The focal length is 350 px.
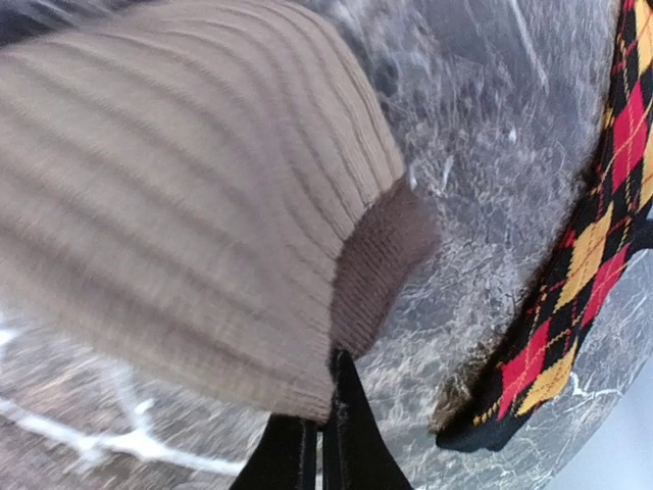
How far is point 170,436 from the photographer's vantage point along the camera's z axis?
0.112m

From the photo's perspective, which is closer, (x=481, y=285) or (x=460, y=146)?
(x=460, y=146)

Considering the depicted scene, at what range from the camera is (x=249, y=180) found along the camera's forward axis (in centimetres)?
8.4

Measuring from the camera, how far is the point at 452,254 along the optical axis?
0.376 feet

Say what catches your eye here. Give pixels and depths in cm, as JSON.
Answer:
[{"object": "argyle sock", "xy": [592, 256], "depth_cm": 13.3}, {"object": "tan sock", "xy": [185, 204], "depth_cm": 8.1}]

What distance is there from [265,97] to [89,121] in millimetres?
44

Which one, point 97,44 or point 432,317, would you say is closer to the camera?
point 97,44

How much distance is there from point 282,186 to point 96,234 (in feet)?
0.163

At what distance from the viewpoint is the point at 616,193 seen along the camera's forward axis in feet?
0.415

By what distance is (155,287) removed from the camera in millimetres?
84

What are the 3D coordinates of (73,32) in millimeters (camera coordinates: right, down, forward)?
(-62, -54, 63)

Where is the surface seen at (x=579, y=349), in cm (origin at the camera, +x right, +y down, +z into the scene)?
(15.3, 6.0, 15.8)

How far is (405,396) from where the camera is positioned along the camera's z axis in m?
0.134

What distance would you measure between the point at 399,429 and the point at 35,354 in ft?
0.494

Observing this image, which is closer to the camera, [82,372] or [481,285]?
[82,372]

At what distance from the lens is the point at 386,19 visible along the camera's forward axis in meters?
0.083

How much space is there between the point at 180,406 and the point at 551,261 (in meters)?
0.162

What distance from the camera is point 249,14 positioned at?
0.071 meters
